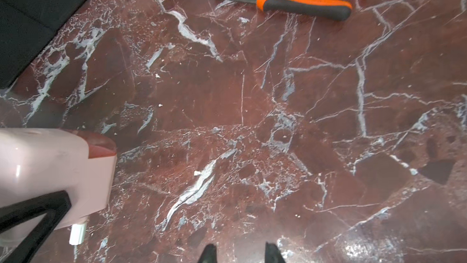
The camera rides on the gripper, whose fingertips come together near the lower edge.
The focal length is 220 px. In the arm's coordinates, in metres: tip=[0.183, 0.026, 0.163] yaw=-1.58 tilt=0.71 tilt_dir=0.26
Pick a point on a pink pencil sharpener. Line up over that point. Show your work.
Pink pencil sharpener: pixel (35, 168)
Where the gripper would land: (270, 211)
Error right in the image ≈ -0.147 m
Error up in the image ≈ 0.036 m
Image right, in the arm's axes = (cos(yaw), sin(yaw)) = (cos(-1.58), sin(-1.58)) = (-0.009, -1.000)
Image up, in the arm's axes = (-sin(yaw), cos(yaw)) = (1.000, -0.009)
Move = error right × image right + error up × image up = -0.147 × (-0.009, -1.000) + 0.036 × (1.000, -0.009) = (0.037, 0.147) m
New position = tip + move = (0.183, 0.026) + (0.037, 0.147) = (0.220, 0.173) m
Length of the move = √(0.037² + 0.147²) = 0.152 m
Lined up already (within 0.02 m)? 0.152 ≥ 0.02, so no
